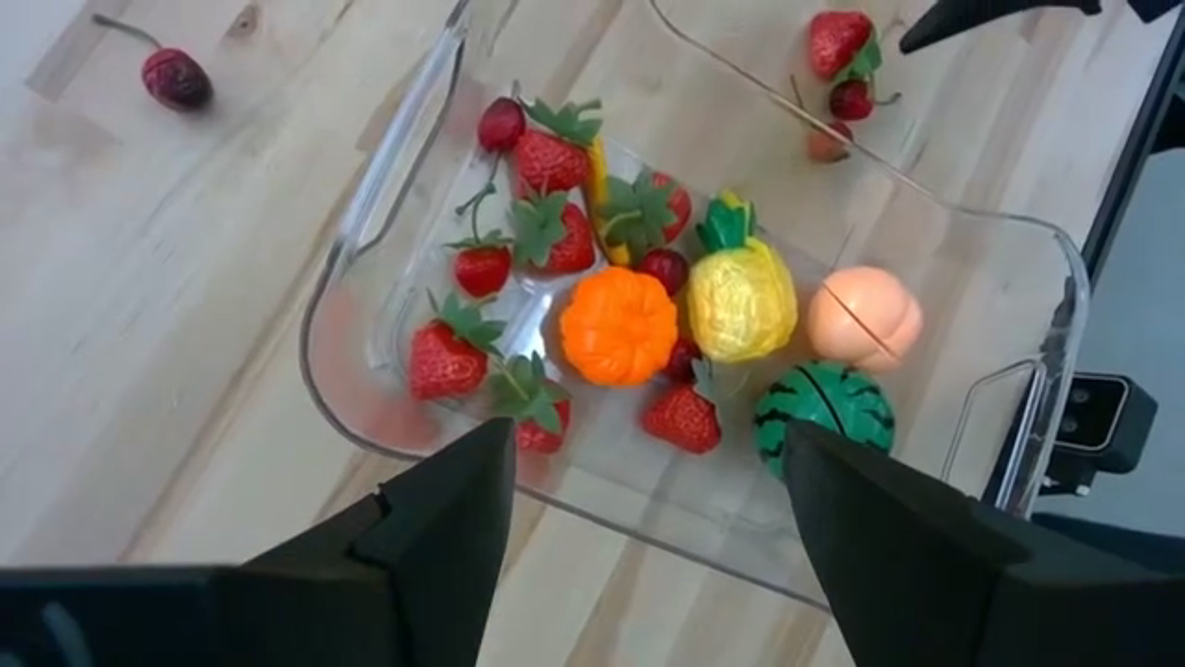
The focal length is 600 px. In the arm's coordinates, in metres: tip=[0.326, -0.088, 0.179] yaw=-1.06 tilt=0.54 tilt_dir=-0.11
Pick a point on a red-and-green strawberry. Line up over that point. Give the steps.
Red-and-green strawberry: pixel (454, 349)
Where the gripper would land: (496, 412)
Error right in the image ≈ -0.022 m
Error up in the image ≈ 0.026 m
Image right, in the arm's axes = (cos(yaw), sin(yaw)) = (cos(-1.06), sin(-1.06)) = (0.489, -0.872)
Image up, in the arm's axes = (-sin(yaw), cos(yaw)) = (0.872, 0.489)
Move = error right * image right + error up * image up = -0.022 * (0.489, -0.872) + 0.026 * (0.872, 0.489) = (0.012, 0.032) m
Target = tip + move = (0.326, -0.088) + (0.012, 0.032) = (0.338, -0.056) m
Length of the move = sqrt(0.012^2 + 0.032^2) = 0.034 m
Lined up to begin with (within 0.02 m)? 0.034 >= 0.02, so no
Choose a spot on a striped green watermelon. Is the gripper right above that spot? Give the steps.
Striped green watermelon: pixel (824, 395)
Where the gripper would land: (496, 412)
Error right in the image ≈ 0.131 m
Error up in the image ≈ 0.007 m
Image right, in the arm's axes = (cos(yaw), sin(yaw)) = (cos(-1.06), sin(-1.06)) = (0.489, -0.872)
Image up, in the arm's axes = (-sin(yaw), cos(yaw)) = (0.872, 0.489)
Move = error right * image right + error up * image up = 0.131 * (0.489, -0.872) + 0.007 * (0.872, 0.489) = (0.070, -0.111) m
Target = tip + move = (0.326, -0.088) + (0.070, -0.111) = (0.396, -0.199) m
Length of the move = sqrt(0.070^2 + (-0.111)^2) = 0.131 m
Lined up (within 0.02 m)? 0.131 >= 0.02, so no
